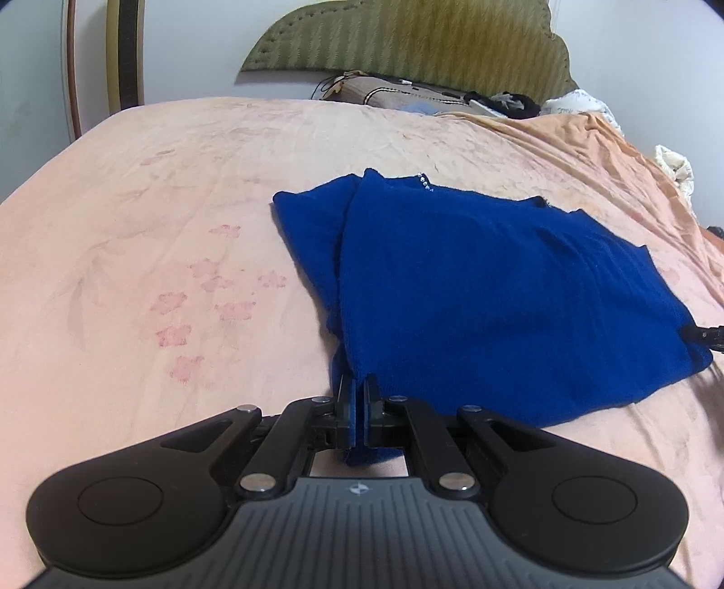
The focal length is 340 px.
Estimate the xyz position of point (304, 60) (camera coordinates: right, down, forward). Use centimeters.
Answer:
(-21.3, -96.2, 109.5)

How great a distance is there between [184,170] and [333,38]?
3.886 ft

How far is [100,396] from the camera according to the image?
13.4 cm

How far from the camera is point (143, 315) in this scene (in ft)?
0.577

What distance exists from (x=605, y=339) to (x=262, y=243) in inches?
10.96

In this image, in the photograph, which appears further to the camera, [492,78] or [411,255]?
[492,78]

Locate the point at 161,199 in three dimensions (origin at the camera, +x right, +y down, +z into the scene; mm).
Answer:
(-180, -94, 264)

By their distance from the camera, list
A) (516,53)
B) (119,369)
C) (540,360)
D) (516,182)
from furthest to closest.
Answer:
(516,53) → (516,182) → (540,360) → (119,369)

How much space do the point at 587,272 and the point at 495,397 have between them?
6.96 inches

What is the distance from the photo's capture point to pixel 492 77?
1.372 metres

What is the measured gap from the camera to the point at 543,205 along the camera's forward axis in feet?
1.256

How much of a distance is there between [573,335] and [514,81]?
1850mm

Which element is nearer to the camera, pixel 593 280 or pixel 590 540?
pixel 590 540

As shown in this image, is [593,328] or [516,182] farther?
[516,182]

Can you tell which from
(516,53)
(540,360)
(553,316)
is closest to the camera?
(540,360)

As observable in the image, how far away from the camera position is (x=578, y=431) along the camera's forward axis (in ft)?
0.544

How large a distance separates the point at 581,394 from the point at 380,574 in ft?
0.655

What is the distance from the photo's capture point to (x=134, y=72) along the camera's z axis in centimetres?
73.1

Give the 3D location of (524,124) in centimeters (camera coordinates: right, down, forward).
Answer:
(40.4, -42.8, 66.7)

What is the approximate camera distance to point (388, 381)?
0.157 metres

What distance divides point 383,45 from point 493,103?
528mm

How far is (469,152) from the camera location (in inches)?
19.75

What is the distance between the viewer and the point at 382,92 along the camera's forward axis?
0.959 metres
